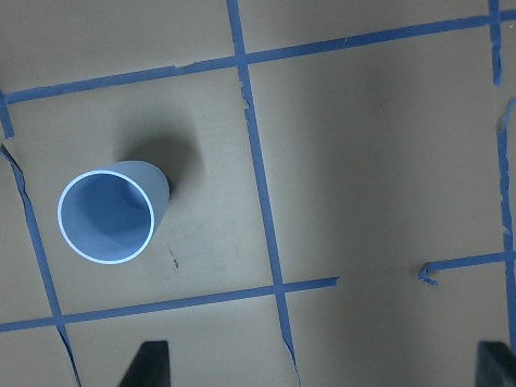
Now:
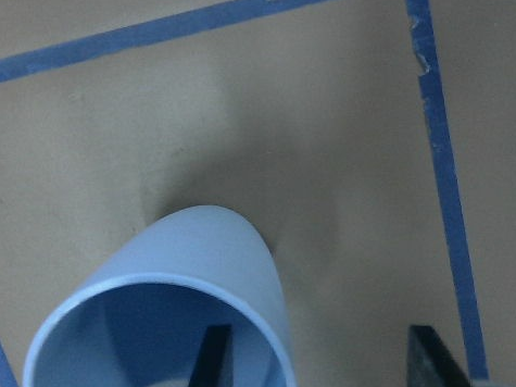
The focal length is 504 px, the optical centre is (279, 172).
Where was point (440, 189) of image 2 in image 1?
[255, 163]
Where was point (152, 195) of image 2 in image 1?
[117, 154]
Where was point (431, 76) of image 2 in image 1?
[250, 109]
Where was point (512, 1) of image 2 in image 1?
[287, 78]
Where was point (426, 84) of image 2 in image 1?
[248, 112]
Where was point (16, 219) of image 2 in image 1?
[51, 161]
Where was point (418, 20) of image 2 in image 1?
[244, 83]
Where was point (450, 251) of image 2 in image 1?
[260, 194]
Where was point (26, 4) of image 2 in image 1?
[66, 62]
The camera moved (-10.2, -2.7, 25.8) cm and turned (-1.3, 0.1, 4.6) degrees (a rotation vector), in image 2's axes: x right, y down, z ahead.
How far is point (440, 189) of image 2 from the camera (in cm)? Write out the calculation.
Match in image 1: (255, 163)
Lens distortion: small
Corrected for the turn = (255, 163) rotated by (1.3, -0.1, -4.6) degrees = (253, 154)
Shift in x = 253 − 440 = -187 px
Pixels from centre = 253 − 279 = -26 px
Depth = (focal length × move right − pixels from centre × move ahead) ÷ shift = (504 × (-10.2) − (-26) × 25.8) ÷ (-187) = (-5140.8 − (-670.8)) ÷ (-187) = -4470 ÷ (-187) = 23.9 cm
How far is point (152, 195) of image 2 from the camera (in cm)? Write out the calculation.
Match in image 1: (117, 154)
Lens distortion: small
Corrected for the turn = (117, 154) rotated by (1.3, -0.1, -4.6) degrees = (115, 156)
Shift in y = 156 − 195 = -39 px
Pixels from centre = 156 − 172 = -16 px
Depth = (focal length × move down − pixels from centre × move ahead) ÷ shift = (504 × (-2.7) − (-16) × 25.8) ÷ (-39) = (-1360.8 − (-412.8)) ÷ (-39) = -948 ÷ (-39) = 24.3 cm
